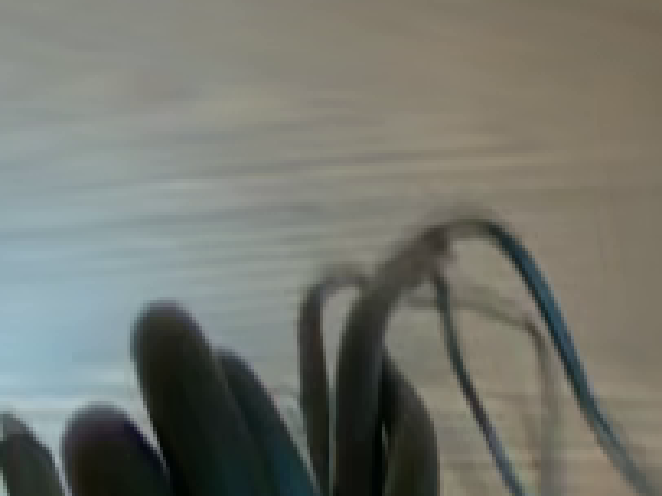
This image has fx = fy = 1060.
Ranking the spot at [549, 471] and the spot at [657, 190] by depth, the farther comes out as the spot at [657, 190].
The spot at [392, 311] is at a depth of 45.5 cm.
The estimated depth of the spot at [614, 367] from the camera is 51.3 cm.
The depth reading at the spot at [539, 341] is 49.3 cm.
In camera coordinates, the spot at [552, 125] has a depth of 54.2 cm.
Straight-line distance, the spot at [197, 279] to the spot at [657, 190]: 28.1 cm.
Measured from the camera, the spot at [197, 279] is 41.2 cm away.
